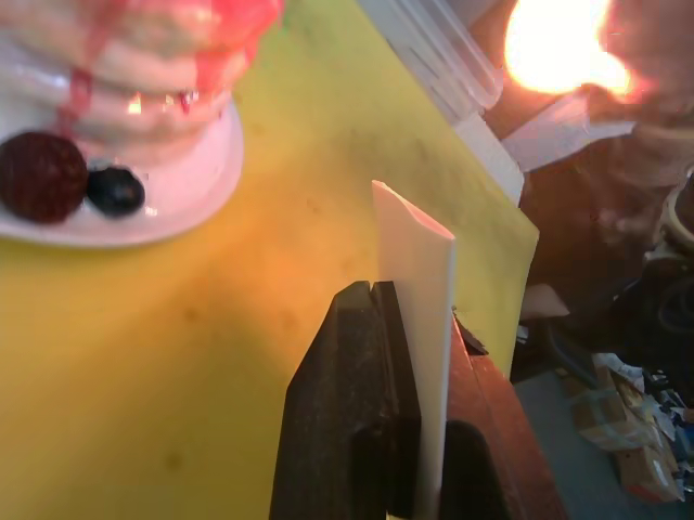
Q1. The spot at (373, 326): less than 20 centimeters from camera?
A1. Yes.

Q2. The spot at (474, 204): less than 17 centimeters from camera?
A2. No.

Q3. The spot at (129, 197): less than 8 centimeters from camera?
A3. No.

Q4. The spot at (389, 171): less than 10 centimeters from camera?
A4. No.

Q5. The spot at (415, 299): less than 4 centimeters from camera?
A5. No.

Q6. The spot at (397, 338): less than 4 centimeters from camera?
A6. No.

